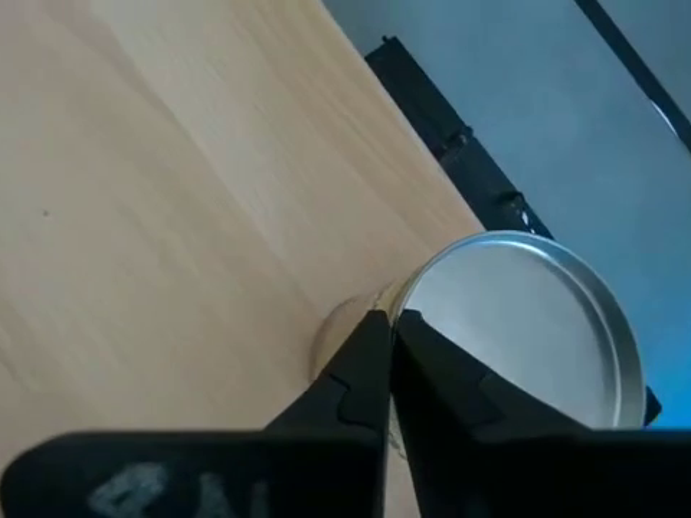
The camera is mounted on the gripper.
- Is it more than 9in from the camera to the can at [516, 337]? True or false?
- false
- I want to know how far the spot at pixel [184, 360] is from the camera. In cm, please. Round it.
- 19cm
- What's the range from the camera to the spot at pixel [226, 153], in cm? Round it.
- 20cm
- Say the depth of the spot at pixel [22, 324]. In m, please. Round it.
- 0.18m
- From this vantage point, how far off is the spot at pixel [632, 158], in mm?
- 1450mm
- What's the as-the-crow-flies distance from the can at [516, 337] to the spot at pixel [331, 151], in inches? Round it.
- 5in
